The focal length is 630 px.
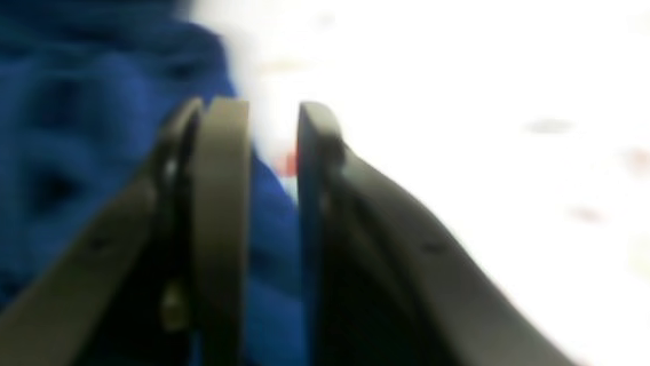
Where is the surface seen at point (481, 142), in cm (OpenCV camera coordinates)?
(4.1, -1.1, 17.5)

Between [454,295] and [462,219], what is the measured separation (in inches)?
4.08

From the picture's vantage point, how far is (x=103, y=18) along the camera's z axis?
0.165 m

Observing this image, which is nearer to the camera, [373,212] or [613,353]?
[373,212]

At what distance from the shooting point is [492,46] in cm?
17.4

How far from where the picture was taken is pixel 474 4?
0.174 metres

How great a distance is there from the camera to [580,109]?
0.173 m

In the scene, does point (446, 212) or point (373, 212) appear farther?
point (446, 212)

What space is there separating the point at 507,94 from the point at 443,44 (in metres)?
0.022

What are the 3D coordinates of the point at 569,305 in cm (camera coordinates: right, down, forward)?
(6.5, 3.3, 17.5)

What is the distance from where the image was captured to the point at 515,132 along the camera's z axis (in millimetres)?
174

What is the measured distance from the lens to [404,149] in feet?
0.577

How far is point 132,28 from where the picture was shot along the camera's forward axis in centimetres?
16.5

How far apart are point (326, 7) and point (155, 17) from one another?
0.154 ft

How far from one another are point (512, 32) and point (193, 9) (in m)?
0.086

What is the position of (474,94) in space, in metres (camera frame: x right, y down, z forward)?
(0.039, -0.024, 0.174)

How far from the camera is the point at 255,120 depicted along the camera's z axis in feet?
0.583

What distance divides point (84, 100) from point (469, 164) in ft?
0.344

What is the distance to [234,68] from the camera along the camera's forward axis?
176 millimetres

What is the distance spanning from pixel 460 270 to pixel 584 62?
0.114 m
